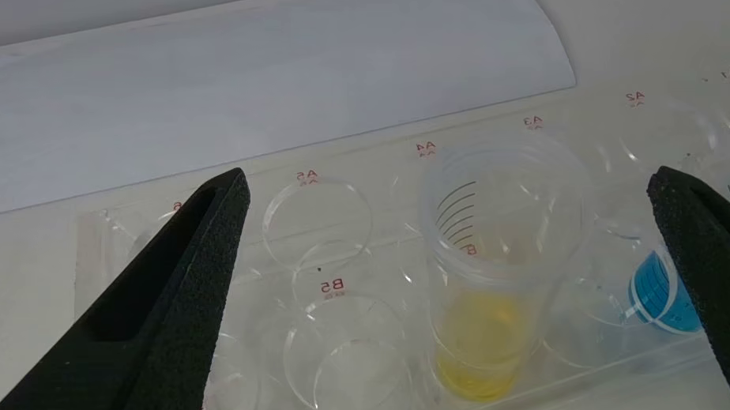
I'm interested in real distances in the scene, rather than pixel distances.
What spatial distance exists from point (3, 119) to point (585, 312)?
28.4 cm

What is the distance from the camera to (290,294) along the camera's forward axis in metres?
0.211

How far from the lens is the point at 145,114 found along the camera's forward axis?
0.863ft

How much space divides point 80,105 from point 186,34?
0.217 feet

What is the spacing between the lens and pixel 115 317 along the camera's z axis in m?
0.080

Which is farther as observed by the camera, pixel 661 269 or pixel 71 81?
pixel 71 81

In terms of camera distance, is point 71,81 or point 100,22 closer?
point 71,81

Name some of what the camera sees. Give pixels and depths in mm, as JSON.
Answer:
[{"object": "blue-tipped tube", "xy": [661, 291], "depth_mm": 150}]

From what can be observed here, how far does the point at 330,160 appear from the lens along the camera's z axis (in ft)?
0.797

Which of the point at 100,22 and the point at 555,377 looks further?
the point at 100,22

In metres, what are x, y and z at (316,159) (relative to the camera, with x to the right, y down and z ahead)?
(-0.022, -0.021, 0.244)

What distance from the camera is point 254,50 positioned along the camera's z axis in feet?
0.917

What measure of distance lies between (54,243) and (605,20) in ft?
0.988

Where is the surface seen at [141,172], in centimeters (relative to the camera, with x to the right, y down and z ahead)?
(-10.3, -1.5, 24.7)

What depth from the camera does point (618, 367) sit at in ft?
0.610

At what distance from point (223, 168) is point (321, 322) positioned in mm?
91

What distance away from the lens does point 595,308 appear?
193mm

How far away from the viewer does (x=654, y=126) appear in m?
0.235
